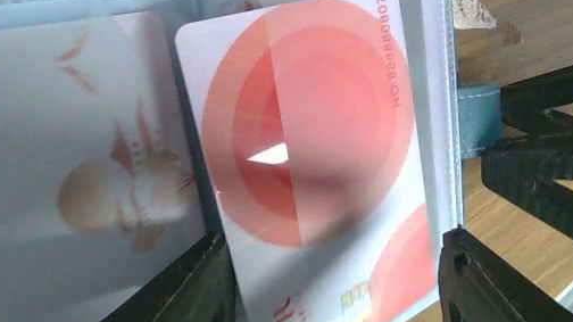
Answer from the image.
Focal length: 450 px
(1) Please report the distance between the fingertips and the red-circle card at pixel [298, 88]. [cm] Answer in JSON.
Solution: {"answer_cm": 3.7}
